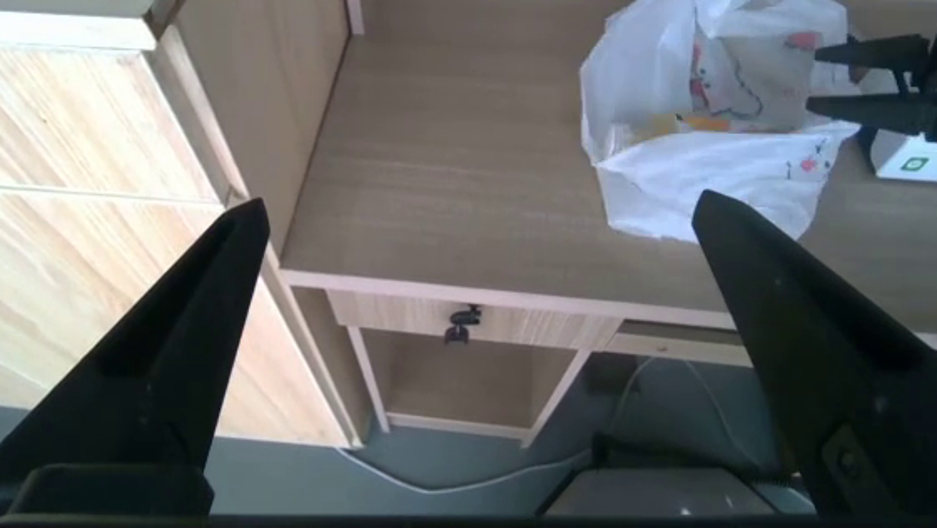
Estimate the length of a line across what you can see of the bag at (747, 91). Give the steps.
Actual size: about 25.5 cm
Opposite edges: (582, 98), (855, 87)
Size in the image = sqrt((855 - 582)^2 + (98 - 87)^2) = 273 px
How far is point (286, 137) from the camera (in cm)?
47.3
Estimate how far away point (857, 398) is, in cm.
7.9
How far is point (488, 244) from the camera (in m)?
0.492
